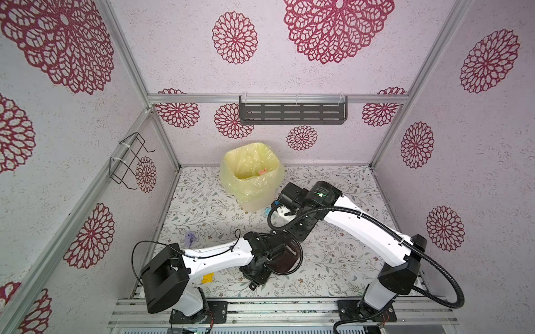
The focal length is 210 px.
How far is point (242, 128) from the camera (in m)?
1.09
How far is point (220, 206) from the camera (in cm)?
105.8
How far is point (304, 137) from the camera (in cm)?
114.6
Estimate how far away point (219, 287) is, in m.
0.81
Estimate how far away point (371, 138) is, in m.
1.15
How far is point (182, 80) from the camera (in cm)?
89.0
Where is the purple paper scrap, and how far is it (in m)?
(190, 237), 0.929 m
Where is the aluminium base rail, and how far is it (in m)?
(414, 311), 0.775 m
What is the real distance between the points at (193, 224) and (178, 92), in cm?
60.9
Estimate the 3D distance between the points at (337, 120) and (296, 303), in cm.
79.5
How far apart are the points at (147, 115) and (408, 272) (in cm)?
107.0
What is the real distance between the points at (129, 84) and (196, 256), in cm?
81.0
